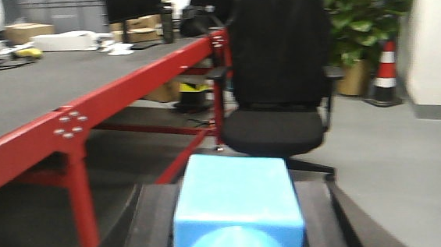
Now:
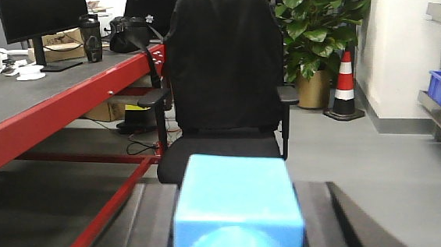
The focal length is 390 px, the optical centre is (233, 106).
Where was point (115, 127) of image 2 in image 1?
[171, 106]
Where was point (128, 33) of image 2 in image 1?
[195, 20]
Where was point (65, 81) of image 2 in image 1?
[148, 56]
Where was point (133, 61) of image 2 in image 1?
[199, 43]
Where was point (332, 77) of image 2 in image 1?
[373, 66]
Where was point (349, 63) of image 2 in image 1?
[391, 52]
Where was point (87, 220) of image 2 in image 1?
[155, 177]
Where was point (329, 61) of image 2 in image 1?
[372, 50]
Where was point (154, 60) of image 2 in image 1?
[215, 43]
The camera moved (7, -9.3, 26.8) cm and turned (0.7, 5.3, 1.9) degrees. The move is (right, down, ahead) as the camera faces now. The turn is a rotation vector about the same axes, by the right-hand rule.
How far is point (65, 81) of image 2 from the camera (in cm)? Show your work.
Same point in image 1: (148, 56)
Lens distortion: small
Without the rotation = (148, 56) rotated by (-0.7, -5.3, -1.9) degrees = (108, 63)
Parallax in x = 108 - 65 = 43 px
Pixels from centre = 108 - 233 = -125 px
Depth = (focal length * move right - pixels from centre * move ahead) / parallax = (390 * 7 - (-125) * 26.8) / 43 = (2730 - (-3350)) / 43 = 6080 / 43 = 141.4 cm
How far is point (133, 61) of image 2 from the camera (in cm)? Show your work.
Same point in image 1: (199, 43)
Lens distortion: small
Without the rotation = (199, 43) rotated by (-0.7, -5.3, -1.9) degrees = (160, 49)
Parallax in x = 160 - 133 = 27 px
Pixels from centre = 160 - 233 = -73 px
Depth = (focal length * move right - pixels from centre * move ahead) / parallax = (390 * 7 - (-73) * 26.8) / 27 = (2730 - (-1956.4)) / 27 = 4686.4 / 27 = 173.6 cm
